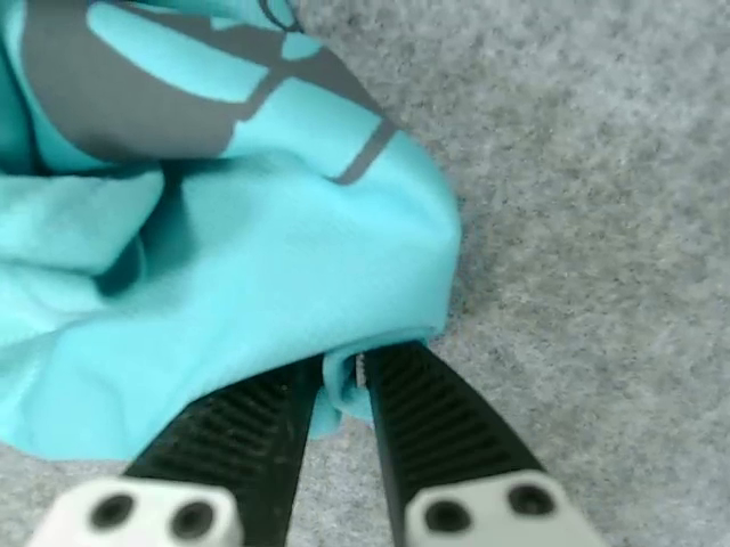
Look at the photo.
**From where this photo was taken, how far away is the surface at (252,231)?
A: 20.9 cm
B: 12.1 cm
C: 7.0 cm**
B

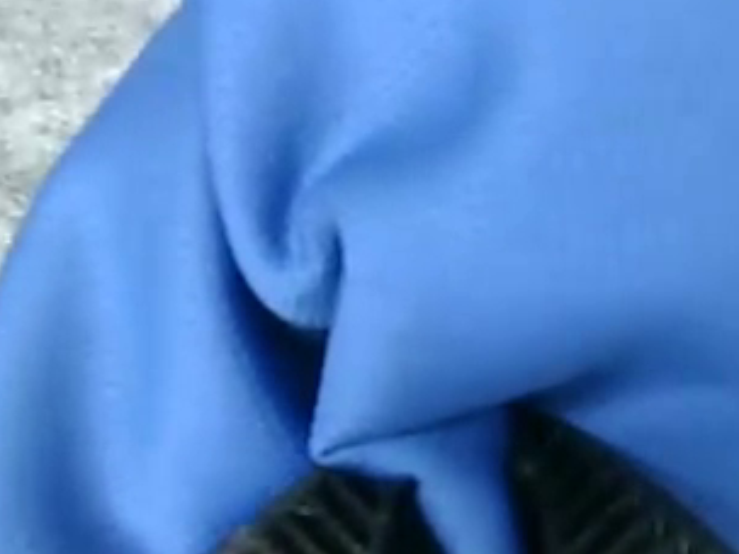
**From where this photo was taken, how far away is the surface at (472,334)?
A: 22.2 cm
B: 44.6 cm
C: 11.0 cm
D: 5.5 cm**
C

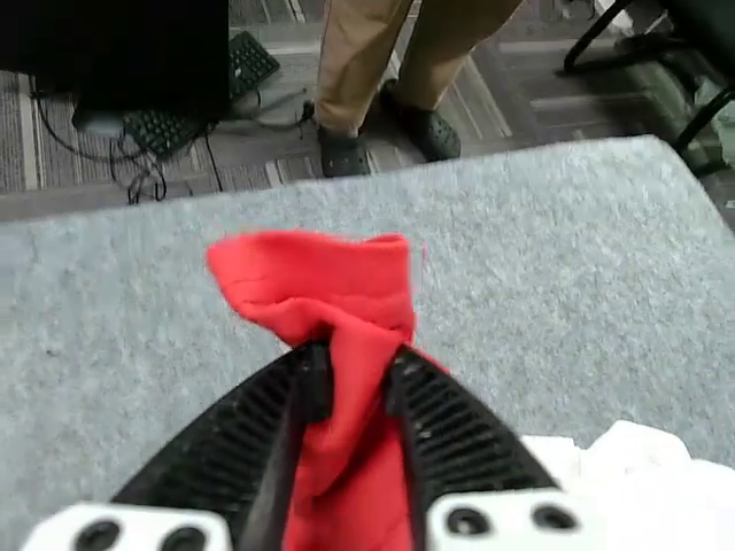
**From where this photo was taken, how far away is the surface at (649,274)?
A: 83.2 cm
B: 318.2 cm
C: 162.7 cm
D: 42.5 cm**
D

